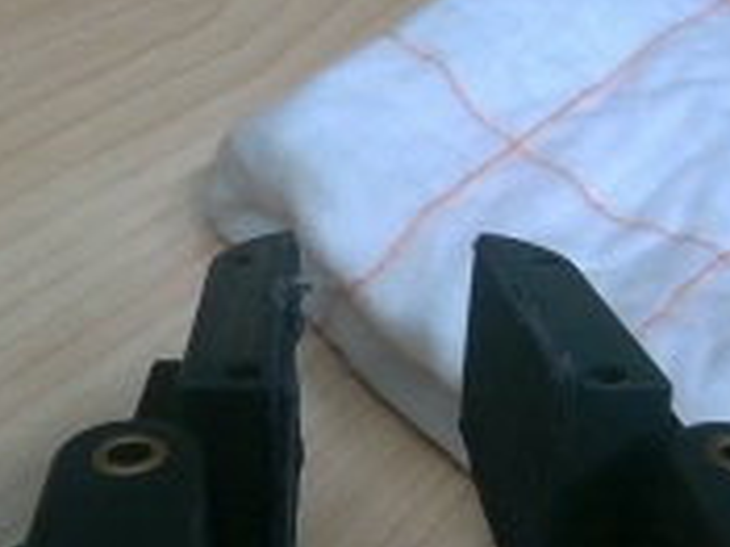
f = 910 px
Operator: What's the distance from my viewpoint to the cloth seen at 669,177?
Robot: 178 mm
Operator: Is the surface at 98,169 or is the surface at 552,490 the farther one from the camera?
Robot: the surface at 98,169
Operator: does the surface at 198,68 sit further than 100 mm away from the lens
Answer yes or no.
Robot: yes
